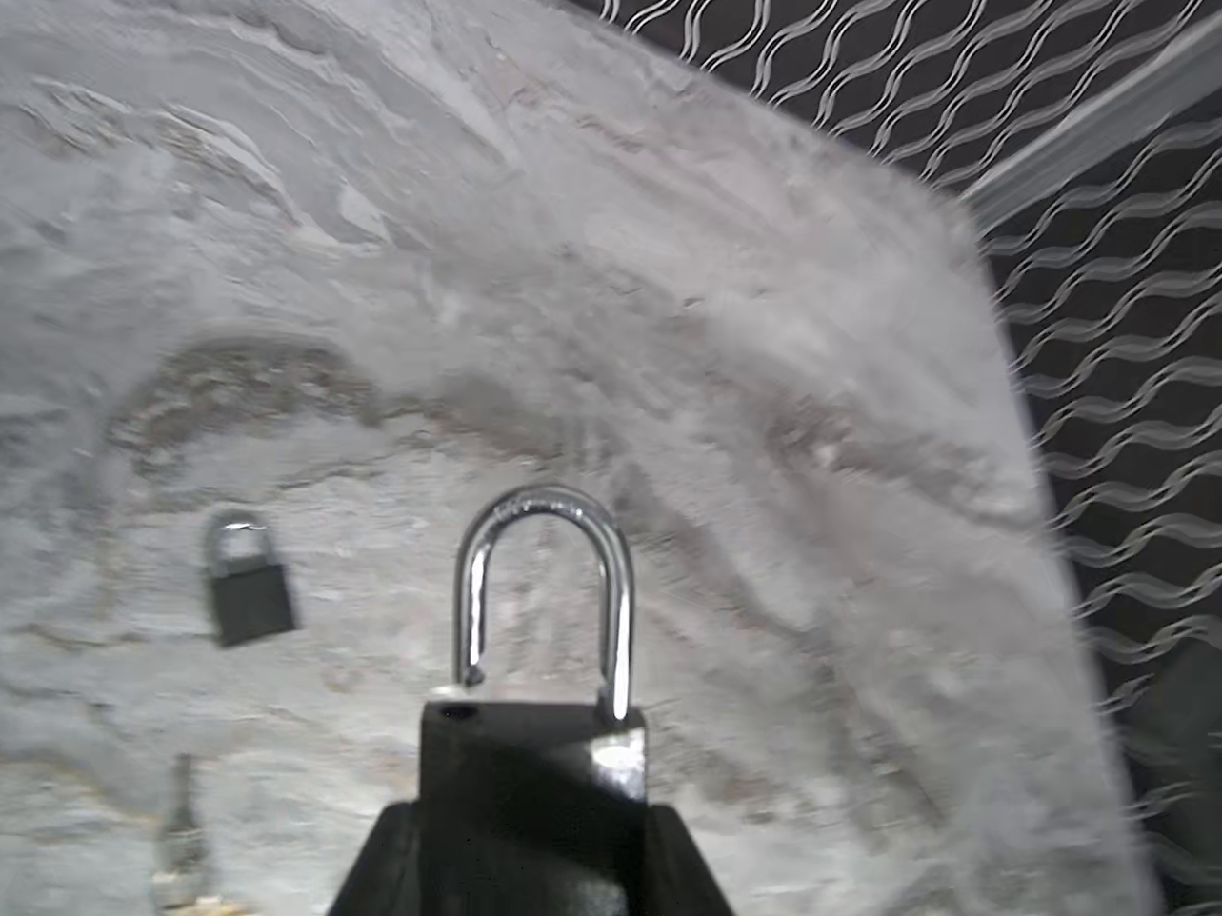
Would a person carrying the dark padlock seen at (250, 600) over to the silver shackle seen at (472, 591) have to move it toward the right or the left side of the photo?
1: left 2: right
2
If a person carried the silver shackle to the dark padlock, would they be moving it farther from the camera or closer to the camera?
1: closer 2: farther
2
